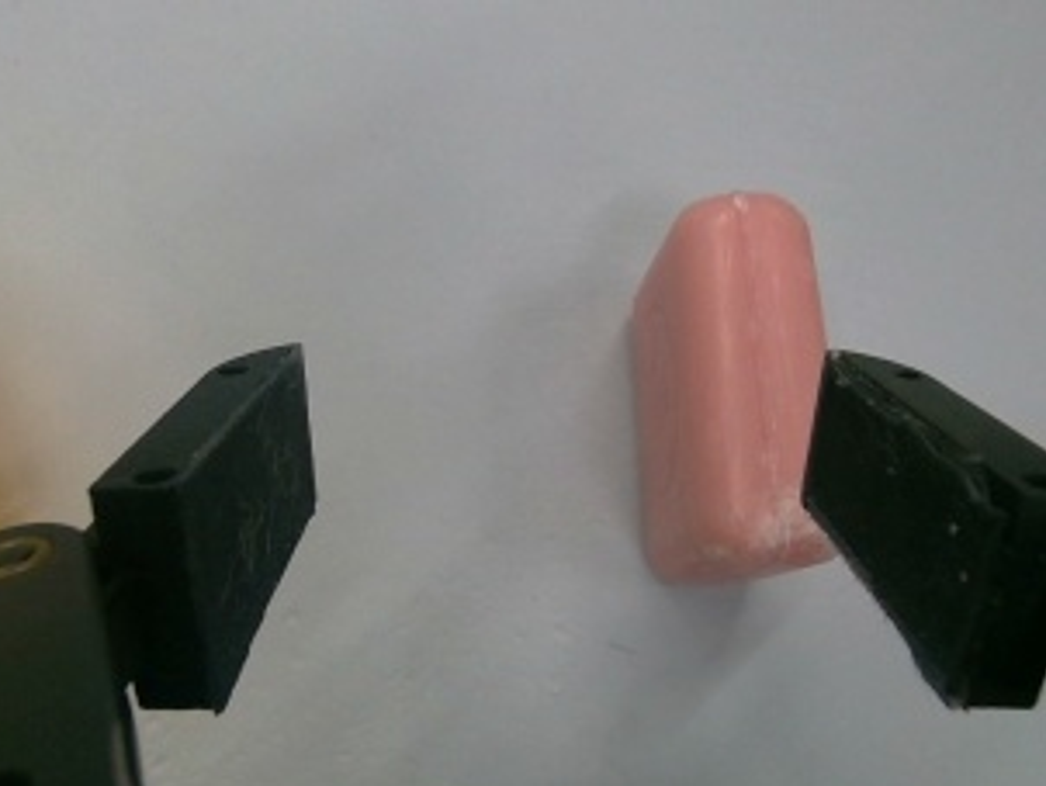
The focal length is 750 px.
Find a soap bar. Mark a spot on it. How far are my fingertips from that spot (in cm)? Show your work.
Where the fingertips would meet: pixel (546, 383), depth ≈ 10.8 cm
Soap bar: pixel (729, 316), depth ≈ 14.7 cm
Forward = object depth - fingertip depth = 14.7 - 10.8 = 3.9 cm
Right of the fingertips ≈ 3.7 cm
Down from the fingertips ≈ -1.5 cm
Total distance = sqrt(forward^2 + right^2 + down^2) = sqrt(3.9^2 + 3.7^2 + (-1.5)^2) = 5.6 cm
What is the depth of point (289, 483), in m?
0.100
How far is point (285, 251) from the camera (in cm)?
20.4
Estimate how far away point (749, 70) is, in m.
0.232
